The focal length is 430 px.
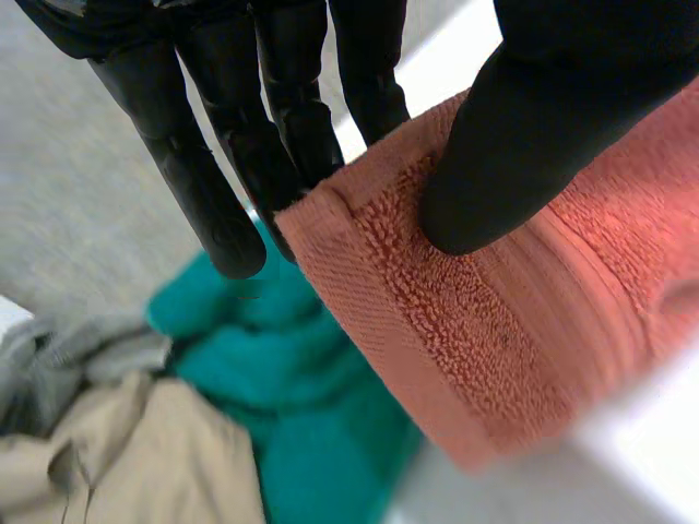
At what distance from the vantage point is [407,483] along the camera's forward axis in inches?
8.32

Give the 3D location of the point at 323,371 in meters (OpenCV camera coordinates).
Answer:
(-0.016, 0.062, 0.252)

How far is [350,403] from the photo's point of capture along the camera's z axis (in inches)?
9.87

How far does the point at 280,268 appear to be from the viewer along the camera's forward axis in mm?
277

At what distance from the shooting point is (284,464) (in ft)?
0.807

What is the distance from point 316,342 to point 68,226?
52.9 cm

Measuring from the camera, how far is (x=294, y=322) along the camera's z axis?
0.274 m

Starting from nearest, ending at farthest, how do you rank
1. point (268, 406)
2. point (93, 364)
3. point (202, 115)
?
point (268, 406)
point (93, 364)
point (202, 115)

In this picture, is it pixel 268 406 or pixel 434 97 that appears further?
pixel 434 97

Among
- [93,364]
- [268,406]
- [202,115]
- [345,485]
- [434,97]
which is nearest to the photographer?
[345,485]

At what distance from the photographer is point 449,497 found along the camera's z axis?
0.653 feet

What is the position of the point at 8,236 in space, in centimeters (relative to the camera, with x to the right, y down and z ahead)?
(-46.6, -4.0, 57.8)

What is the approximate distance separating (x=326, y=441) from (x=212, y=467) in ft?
0.218

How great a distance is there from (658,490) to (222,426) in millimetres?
220

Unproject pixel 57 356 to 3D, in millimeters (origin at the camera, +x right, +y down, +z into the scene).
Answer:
(-214, 66, 310)

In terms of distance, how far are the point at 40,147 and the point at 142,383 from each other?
434mm

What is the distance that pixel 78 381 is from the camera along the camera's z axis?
323 millimetres

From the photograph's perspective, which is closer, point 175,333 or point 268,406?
point 268,406

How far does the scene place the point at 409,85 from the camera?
0.617 m

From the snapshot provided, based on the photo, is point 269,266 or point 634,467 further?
point 269,266

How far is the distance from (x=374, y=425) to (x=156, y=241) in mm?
539

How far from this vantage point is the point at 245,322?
0.327 metres

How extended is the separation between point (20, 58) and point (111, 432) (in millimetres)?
507
